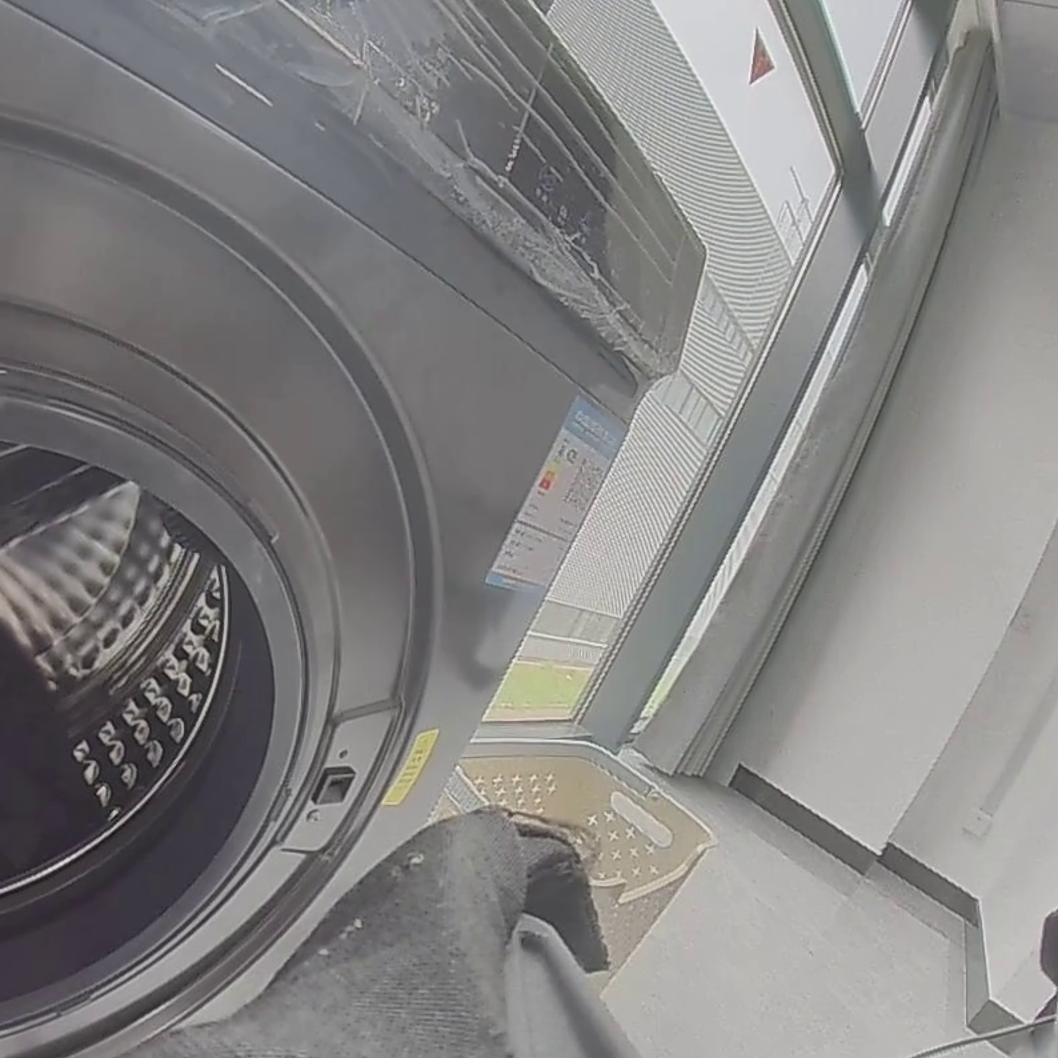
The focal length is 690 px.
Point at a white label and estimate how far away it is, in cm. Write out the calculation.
Pixel: (570, 480)
Opposite edges: (515, 587), (604, 411)
Span in the image = sqrt((604 - 515)^2 + (587 - 411)^2) = 197 px
Physical span ≈ 11.2 cm
Depth = focal length * physical span / span in the image = 690 * 11.2 / 197 = 39.2 cm
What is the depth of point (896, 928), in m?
1.698
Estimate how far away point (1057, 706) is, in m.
1.869
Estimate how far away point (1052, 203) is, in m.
1.780
